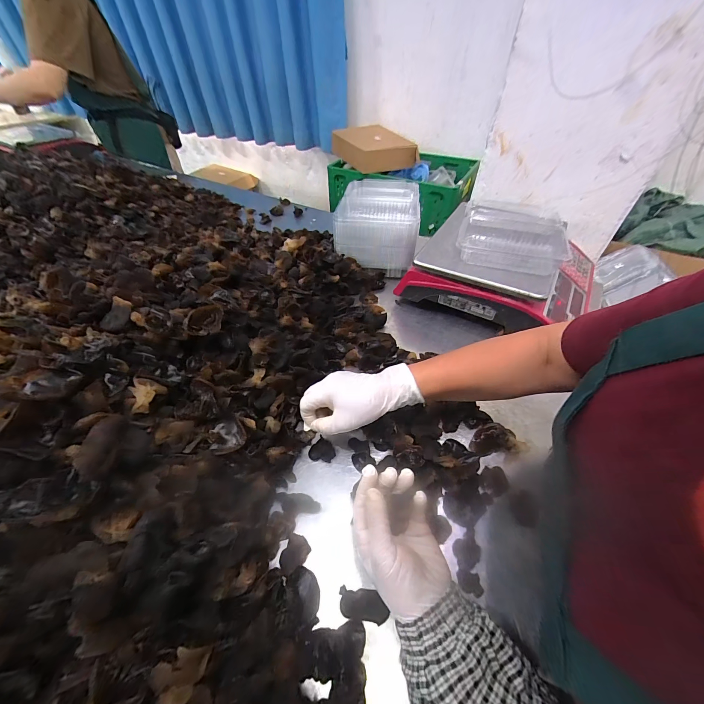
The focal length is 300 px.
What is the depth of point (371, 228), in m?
0.645
